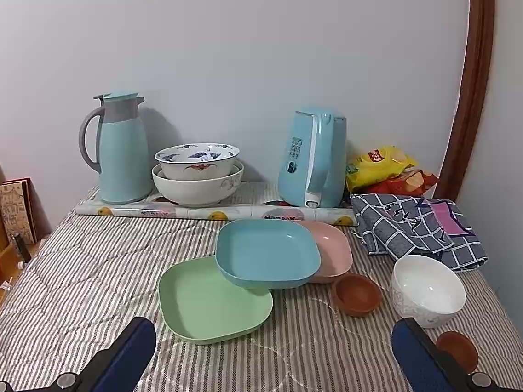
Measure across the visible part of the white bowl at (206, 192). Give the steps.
Physical span ≈ 16.4 cm
Edges: (157, 188), (240, 182)
Span in pixels = √((240 − 157)² + (188 − 182)²) = 83 px
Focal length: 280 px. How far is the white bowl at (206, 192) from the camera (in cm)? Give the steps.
Depth = focal length × physical span ÷ span in pixels = 280 × 16.4 ÷ 83 = 55.3 cm
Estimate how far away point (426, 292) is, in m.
0.389
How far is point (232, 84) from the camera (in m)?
0.570
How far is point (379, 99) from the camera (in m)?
0.606
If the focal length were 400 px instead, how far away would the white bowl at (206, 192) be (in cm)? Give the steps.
Depth = focal length × physical span ÷ span in pixels = 400 × 16.4 ÷ 83 = 79.0 cm
